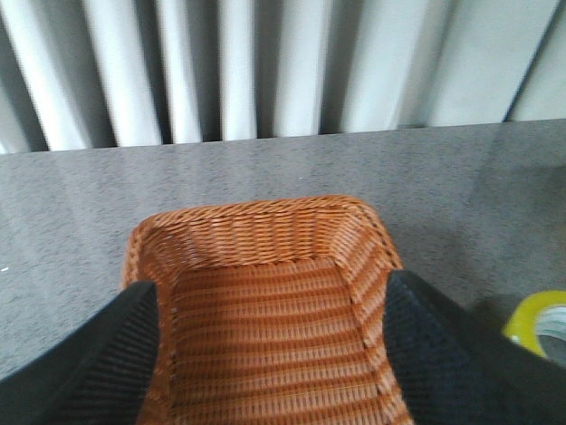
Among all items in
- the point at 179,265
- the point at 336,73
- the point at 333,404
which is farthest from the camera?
the point at 336,73

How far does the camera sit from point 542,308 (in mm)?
406

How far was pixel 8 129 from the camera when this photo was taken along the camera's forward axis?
0.587m

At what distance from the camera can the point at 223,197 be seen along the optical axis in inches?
22.10

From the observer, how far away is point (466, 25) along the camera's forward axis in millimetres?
590

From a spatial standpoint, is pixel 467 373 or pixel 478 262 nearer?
pixel 467 373

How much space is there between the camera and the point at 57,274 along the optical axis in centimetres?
46.8

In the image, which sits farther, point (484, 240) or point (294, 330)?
point (484, 240)

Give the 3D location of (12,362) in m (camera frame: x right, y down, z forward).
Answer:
(-0.238, 0.131, 0.399)

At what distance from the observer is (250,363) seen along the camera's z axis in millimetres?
392

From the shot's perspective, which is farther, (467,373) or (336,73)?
(336,73)

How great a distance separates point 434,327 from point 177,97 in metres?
0.559

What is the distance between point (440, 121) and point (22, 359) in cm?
62.7

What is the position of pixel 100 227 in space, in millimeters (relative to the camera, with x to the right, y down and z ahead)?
(-210, 17, 516)

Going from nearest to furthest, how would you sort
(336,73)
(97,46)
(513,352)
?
(513,352), (97,46), (336,73)

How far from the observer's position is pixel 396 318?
0.350 ft

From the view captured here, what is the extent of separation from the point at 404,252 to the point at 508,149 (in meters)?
0.280

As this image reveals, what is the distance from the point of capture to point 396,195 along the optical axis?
0.575 metres

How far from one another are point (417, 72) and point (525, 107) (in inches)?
8.04

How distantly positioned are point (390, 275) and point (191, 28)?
51.1 cm

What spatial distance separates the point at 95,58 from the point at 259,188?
266 mm

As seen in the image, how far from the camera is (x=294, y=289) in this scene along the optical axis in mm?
447

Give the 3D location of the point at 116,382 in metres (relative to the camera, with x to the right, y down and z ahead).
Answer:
(-0.031, 0.032, 0.086)
